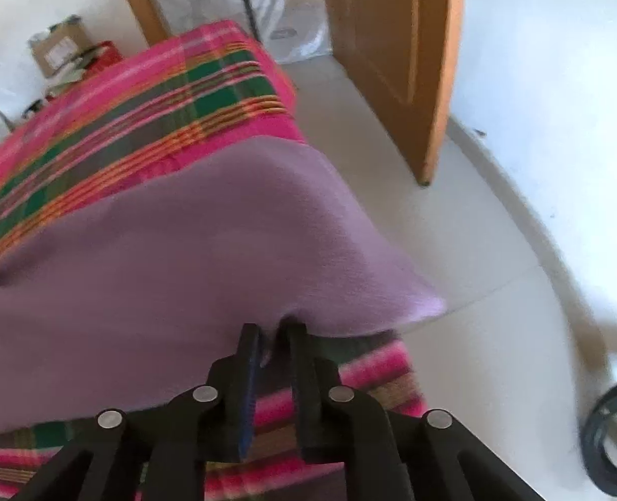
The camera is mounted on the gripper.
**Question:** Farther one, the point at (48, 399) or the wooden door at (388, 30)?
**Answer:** the wooden door at (388, 30)

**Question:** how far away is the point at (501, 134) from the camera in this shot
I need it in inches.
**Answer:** roughly 33.0 inches

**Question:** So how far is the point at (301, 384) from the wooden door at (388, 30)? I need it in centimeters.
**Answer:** roughly 104.1 centimeters

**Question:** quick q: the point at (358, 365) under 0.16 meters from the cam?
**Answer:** yes

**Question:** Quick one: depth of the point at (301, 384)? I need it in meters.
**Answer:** roughly 0.083 meters

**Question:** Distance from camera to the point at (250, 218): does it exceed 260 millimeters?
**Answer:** no

